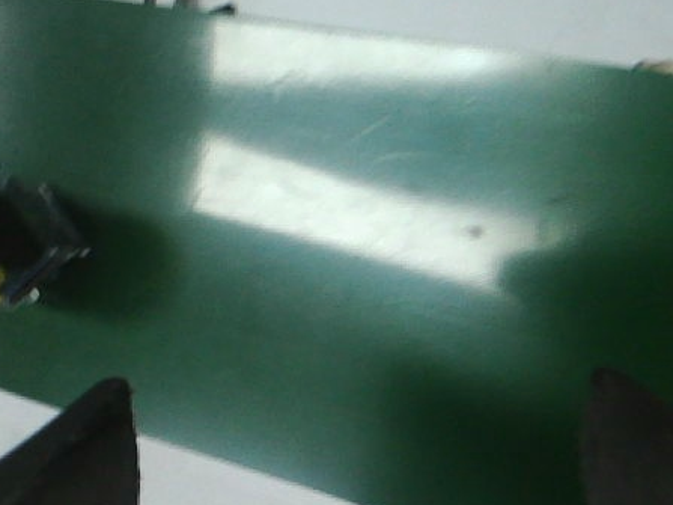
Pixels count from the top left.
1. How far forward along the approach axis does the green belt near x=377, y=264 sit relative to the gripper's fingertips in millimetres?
roughly 111 millimetres
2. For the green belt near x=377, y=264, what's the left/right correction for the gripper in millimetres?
right: 3 millimetres
